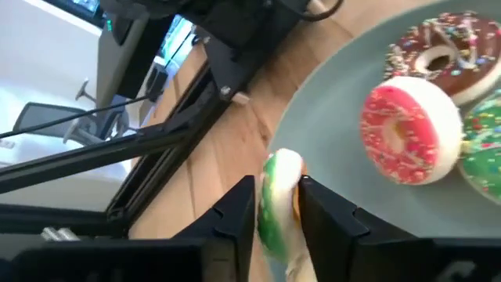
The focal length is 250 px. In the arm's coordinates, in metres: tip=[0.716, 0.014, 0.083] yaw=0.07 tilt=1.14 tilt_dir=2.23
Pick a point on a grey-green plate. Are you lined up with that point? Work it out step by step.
Grey-green plate: at (439, 208)
Spot straight below the gripper: (357, 208)
Error right in the image ≈ 0.040 m
Error up in the image ≈ -0.008 m
Image right, in the arm's axes = (cos(yaw), sin(yaw)) = (cos(0.07), sin(0.07)) = (0.998, 0.070)
Image up, in the arm's axes = (-sin(yaw), cos(yaw)) = (-0.070, 0.998)
Move = error right * image right + error up * image up = 0.040 * (0.998, 0.070) + (-0.008) * (-0.070, 0.998) = (0.040, -0.005) m
Goal = tip + move = (0.716, 0.014) + (0.040, -0.005) = (0.756, 0.009) m
Length of the move = sqrt(0.040^2 + (-0.005)^2) = 0.040 m
Lined up (within 0.02 m)? 0.040 >= 0.02, so no
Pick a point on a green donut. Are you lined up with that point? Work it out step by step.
Green donut: at (479, 164)
Spot straight below the gripper: (357, 208)
Error right in the image ≈ 0.061 m
Error up in the image ≈ 0.003 m
Image right, in the arm's axes = (cos(yaw), sin(yaw)) = (cos(0.07), sin(0.07)) = (0.998, 0.070)
Image up, in the arm's axes = (-sin(yaw), cos(yaw)) = (-0.070, 0.998)
Move = error right * image right + error up * image up = 0.061 * (0.998, 0.070) + 0.003 * (-0.070, 0.998) = (0.061, 0.007) m
Goal = tip + move = (0.716, 0.014) + (0.061, 0.007) = (0.777, 0.021) m
Length of the move = sqrt(0.061^2 + 0.007^2) = 0.061 m
Lined up (within 0.02 m)? 0.061 >= 0.02, so no
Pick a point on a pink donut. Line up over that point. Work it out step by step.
Pink donut: at (411, 118)
Spot straight below the gripper: (357, 208)
Error right in the image ≈ 0.050 m
Error up in the image ≈ 0.021 m
Image right, in the arm's axes = (cos(yaw), sin(yaw)) = (cos(0.07), sin(0.07)) = (0.998, 0.070)
Image up, in the arm's axes = (-sin(yaw), cos(yaw)) = (-0.070, 0.998)
Move = error right * image right + error up * image up = 0.050 * (0.998, 0.070) + 0.021 * (-0.070, 0.998) = (0.048, 0.024) m
Goal = tip + move = (0.716, 0.014) + (0.048, 0.024) = (0.764, 0.038) m
Length of the move = sqrt(0.048^2 + 0.024^2) = 0.054 m
Lined up already (within 0.02 m)? 0.054 >= 0.02, so no
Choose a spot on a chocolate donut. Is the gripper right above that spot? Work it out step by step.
Chocolate donut: at (446, 52)
Spot straight below the gripper: (357, 208)
Error right in the image ≈ 0.068 m
Error up in the image ≈ 0.056 m
Image right, in the arm's axes = (cos(yaw), sin(yaw)) = (cos(0.07), sin(0.07)) = (0.998, 0.070)
Image up, in the arm's axes = (-sin(yaw), cos(yaw)) = (-0.070, 0.998)
Move = error right * image right + error up * image up = 0.068 * (0.998, 0.070) + 0.056 * (-0.070, 0.998) = (0.064, 0.061) m
Goal = tip + move = (0.716, 0.014) + (0.064, 0.061) = (0.780, 0.075) m
Length of the move = sqrt(0.064^2 + 0.061^2) = 0.088 m
Lined up (within 0.02 m)? 0.088 >= 0.02, so no
